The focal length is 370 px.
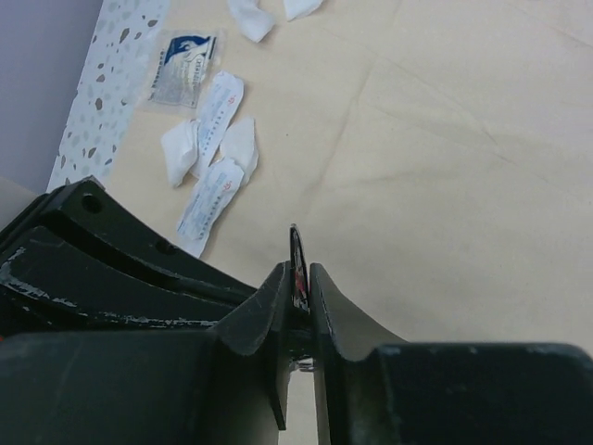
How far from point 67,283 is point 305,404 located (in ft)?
0.805

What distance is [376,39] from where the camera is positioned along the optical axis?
310 millimetres

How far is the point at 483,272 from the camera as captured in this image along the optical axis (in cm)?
25.6

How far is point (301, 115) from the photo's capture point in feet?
1.121

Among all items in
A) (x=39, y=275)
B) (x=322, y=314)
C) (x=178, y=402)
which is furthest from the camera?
(x=39, y=275)

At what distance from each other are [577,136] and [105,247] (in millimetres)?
280

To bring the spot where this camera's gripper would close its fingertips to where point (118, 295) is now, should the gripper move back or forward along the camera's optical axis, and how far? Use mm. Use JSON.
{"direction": "back", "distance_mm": 18}

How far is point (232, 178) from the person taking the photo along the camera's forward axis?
0.365 metres

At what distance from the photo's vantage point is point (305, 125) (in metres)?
0.338

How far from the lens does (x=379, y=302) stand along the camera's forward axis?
0.291 metres

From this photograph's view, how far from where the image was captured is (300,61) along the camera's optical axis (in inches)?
13.66

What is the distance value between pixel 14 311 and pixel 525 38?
328 millimetres

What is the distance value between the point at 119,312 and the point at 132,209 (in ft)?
1.190

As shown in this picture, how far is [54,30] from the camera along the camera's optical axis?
0.543 meters

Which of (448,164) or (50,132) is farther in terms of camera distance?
(50,132)

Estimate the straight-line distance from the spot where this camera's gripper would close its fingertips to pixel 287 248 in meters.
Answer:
0.186

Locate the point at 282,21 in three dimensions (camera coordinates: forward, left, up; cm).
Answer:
(36.1, 2.2, 20.6)

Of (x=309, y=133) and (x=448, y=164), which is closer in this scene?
(x=448, y=164)

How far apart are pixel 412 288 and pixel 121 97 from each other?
1.482 ft

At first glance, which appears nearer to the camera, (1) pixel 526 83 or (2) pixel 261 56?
(1) pixel 526 83

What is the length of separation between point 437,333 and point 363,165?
5.67 inches

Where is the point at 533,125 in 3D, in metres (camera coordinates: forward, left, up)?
(0.247, -0.157, 0.070)

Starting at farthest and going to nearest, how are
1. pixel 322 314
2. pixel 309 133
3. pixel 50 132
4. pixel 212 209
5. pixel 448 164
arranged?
1. pixel 50 132
2. pixel 212 209
3. pixel 309 133
4. pixel 448 164
5. pixel 322 314

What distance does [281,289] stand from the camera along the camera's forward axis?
117 millimetres

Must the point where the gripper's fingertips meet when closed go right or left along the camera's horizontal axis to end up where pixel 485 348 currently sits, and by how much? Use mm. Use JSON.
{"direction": "right", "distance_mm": 18}

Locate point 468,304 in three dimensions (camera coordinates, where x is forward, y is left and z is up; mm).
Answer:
(259, -117, -54)

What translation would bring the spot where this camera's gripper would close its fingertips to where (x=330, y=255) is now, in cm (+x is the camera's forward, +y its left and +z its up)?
(16.6, -2.4, -0.5)
